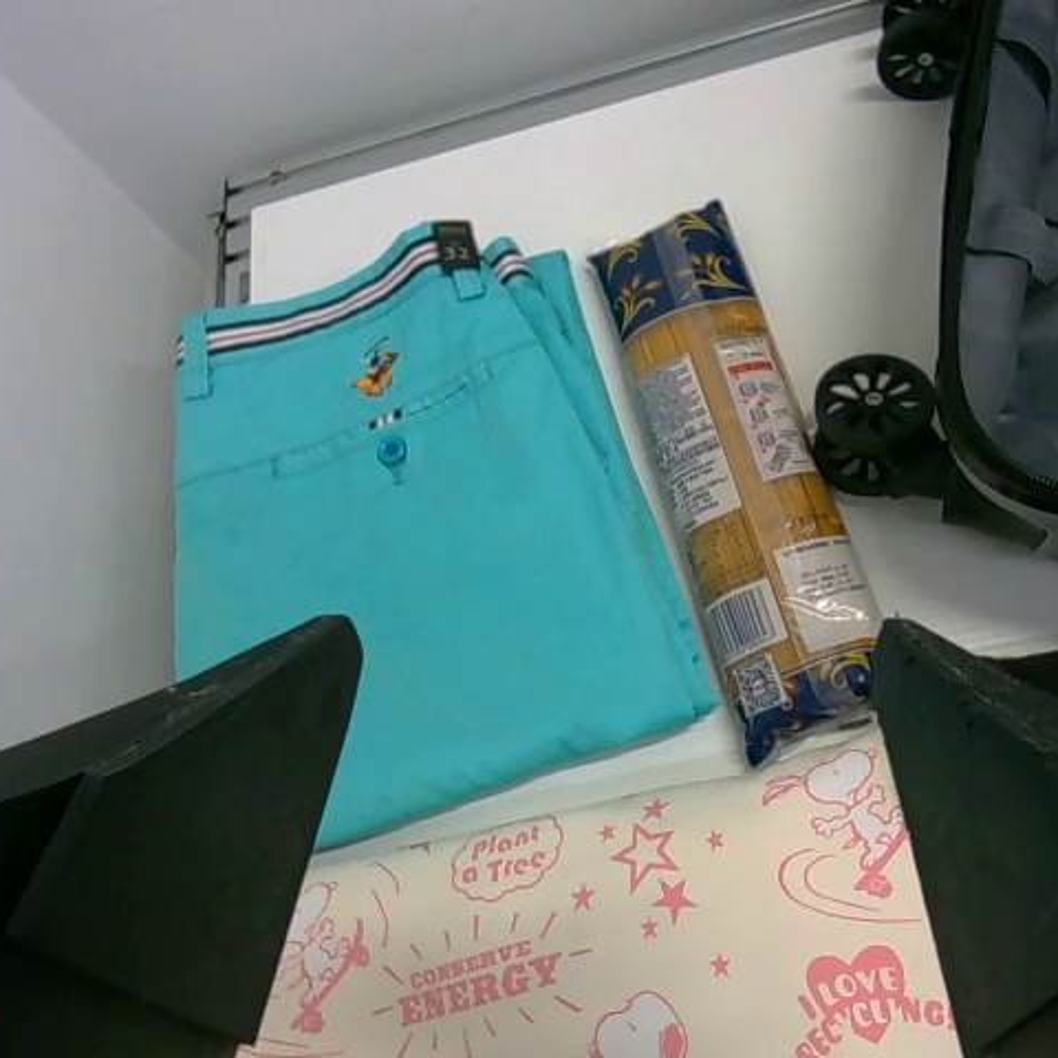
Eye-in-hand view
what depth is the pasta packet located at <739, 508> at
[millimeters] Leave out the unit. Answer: 390
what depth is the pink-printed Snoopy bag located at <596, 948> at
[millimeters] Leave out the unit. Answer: 318
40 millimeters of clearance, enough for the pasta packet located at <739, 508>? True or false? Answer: False
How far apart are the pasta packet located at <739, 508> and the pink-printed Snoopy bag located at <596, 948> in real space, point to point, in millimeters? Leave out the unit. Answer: 191
